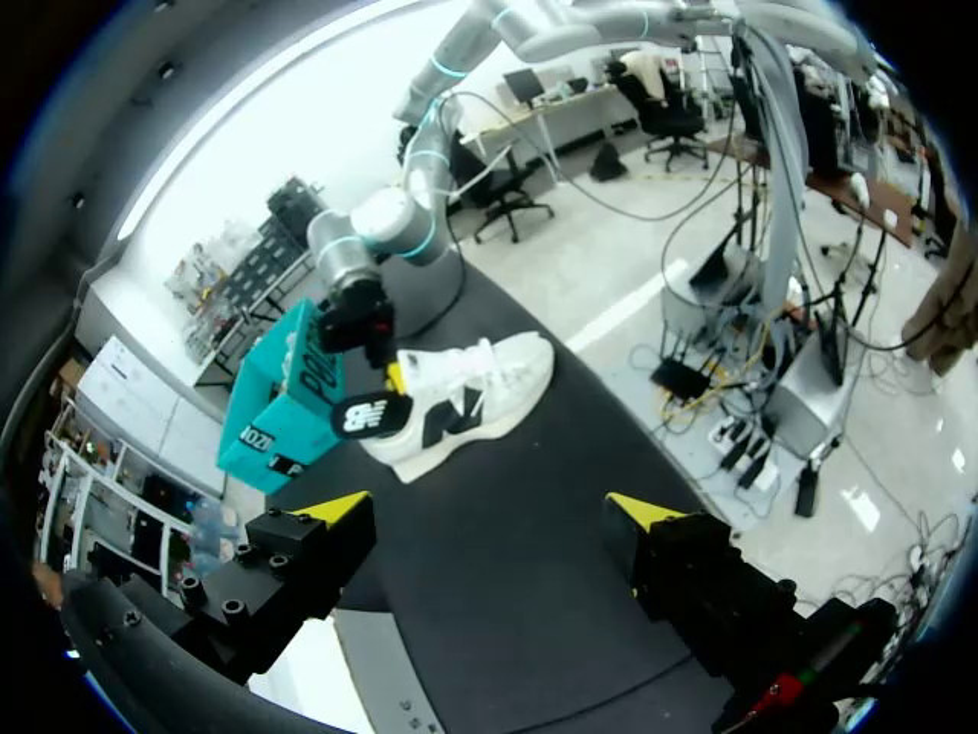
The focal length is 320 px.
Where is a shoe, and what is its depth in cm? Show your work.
Position in the image: (474, 393)
Endpoints: (435, 352), (479, 440)
Span in pixels = sqrt((479 - 435)^2 + (440 - 352)^2) = 98 px
Actual span ≈ 12.9 cm
Depth = focal length * actual span / span in pixels = 320 * 12.9 / 98 = 42.1 cm
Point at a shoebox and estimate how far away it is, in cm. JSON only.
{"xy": [277, 431], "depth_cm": 48.9}
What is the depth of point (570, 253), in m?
1.887
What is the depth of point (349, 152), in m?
2.294
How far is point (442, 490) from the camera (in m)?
0.415
